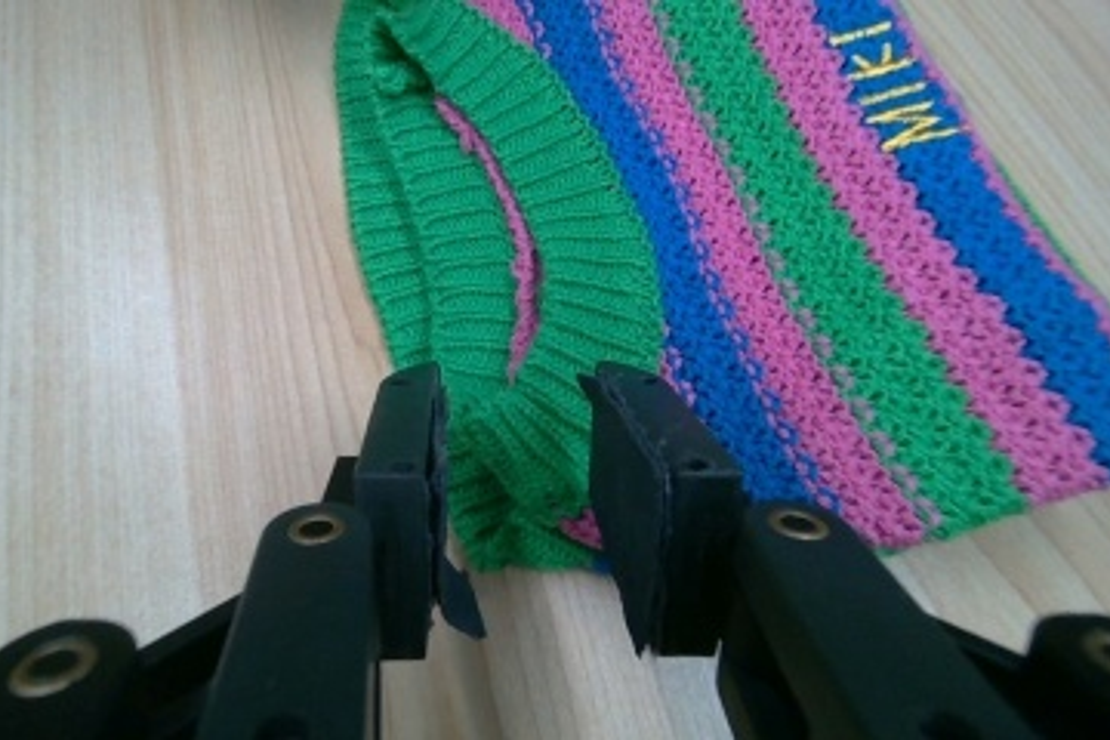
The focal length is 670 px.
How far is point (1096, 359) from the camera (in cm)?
11.2
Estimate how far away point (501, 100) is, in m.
0.147
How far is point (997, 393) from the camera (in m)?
0.115
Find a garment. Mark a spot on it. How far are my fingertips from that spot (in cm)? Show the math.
Where the fingertips would meet: pixel (517, 408), depth ≈ 11.2 cm
Garment: pixel (676, 186), depth ≈ 13.4 cm
Ahead = object depth - fingertip depth = 13.4 - 11.2 = 2.2 cm
Right of the fingertips ≈ 3.4 cm
Down from the fingertips ≈ -4.3 cm
Total distance = √(ahead² + right² + down²) = √(2.2² + 3.4² + (-4.3)²) = 5.9 cm
